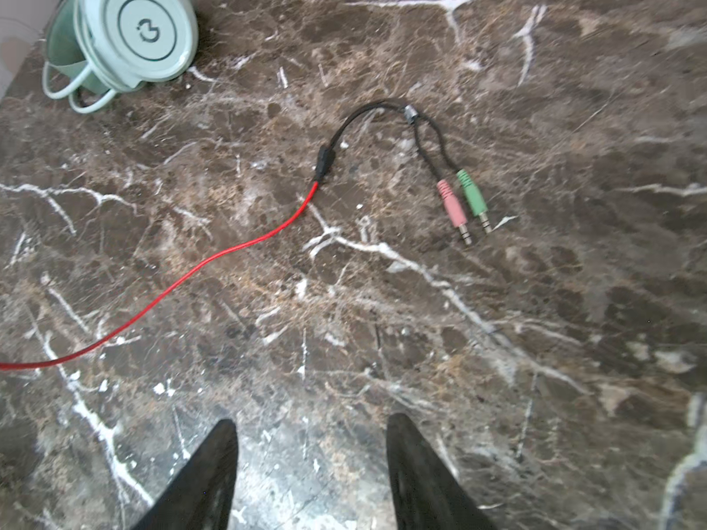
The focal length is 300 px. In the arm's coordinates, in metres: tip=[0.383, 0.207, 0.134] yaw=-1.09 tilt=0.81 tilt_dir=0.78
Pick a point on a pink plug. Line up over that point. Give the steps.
Pink plug: at (450, 201)
Where the gripper would land: (362, 392)
Gap right in the image ≈ 0.070 m
Gap up in the image ≈ 0.121 m
Image right, in the arm's axes = (cos(yaw), sin(yaw)) = (cos(-1.09), sin(-1.09)) = (0.462, -0.887)
Image up, in the arm's axes = (-sin(yaw), cos(yaw)) = (0.887, 0.462)
Move = gap right × image right + gap up × image up = 0.070 × (0.462, -0.887) + 0.121 × (0.887, 0.462) = (0.140, -0.006) m
Target = tip + move = (0.383, 0.207) + (0.140, -0.006) = (0.523, 0.201) m
Length of the move = √(0.140² + (-0.006)²) = 0.140 m
Already lined up (within 0.02 m)? 0.140 ≥ 0.02, so no
